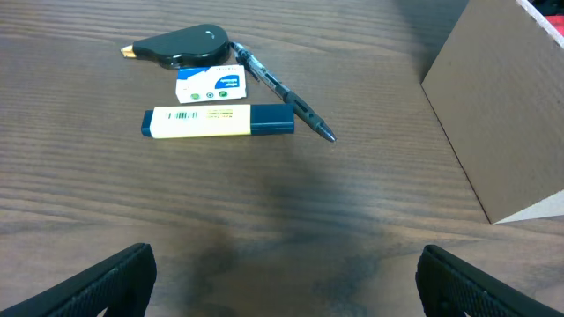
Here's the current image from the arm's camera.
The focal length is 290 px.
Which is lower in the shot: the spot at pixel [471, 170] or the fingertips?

The fingertips

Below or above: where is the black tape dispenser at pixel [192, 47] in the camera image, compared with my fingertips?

Above

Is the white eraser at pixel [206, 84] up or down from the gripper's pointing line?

Up

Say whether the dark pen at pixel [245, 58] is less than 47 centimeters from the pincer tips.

Yes

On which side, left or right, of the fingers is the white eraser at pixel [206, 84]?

Left

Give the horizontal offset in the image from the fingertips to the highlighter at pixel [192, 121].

Left 6.8 centimeters

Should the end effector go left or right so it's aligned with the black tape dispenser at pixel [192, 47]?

Left

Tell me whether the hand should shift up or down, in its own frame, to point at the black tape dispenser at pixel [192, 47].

Up

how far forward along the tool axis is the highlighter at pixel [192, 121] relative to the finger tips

~13.4 centimeters

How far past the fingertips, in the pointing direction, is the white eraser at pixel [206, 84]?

~16.5 centimeters

